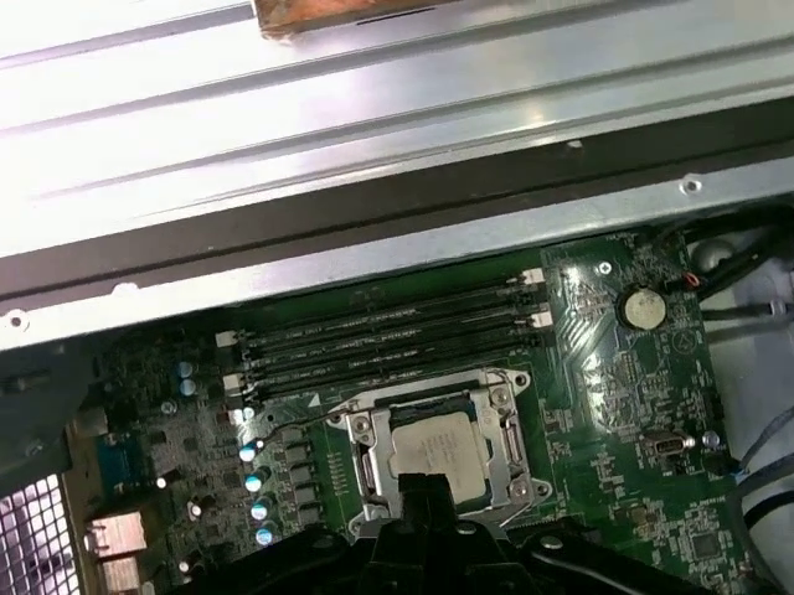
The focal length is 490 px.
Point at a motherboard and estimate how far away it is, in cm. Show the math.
Position in the image: (541, 377)
Endpoints: (105, 492), (719, 407)
Apparent span = √((719 - 105)² + (492 - 407)²) = 620 px
True span ≈ 30.2 cm
Distance = focal length × true span / apparent span = 490 × 30.2 / 620 = 23.9 cm
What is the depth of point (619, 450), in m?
0.245
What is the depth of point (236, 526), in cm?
24.5
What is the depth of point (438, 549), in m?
0.111
